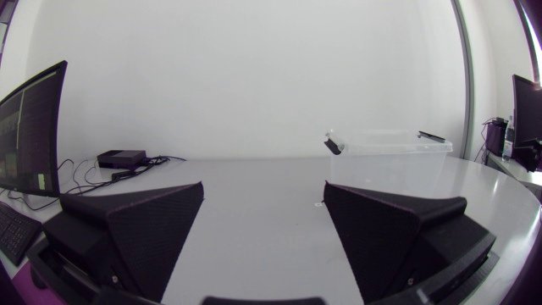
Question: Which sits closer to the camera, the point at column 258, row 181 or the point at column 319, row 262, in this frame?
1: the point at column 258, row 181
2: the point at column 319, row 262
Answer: 2: the point at column 319, row 262

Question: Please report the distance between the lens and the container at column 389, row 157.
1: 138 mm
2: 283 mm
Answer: 2: 283 mm

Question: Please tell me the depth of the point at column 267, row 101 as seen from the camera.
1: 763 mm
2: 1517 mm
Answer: 1: 763 mm

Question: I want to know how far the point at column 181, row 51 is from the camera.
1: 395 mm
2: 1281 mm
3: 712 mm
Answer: 3: 712 mm

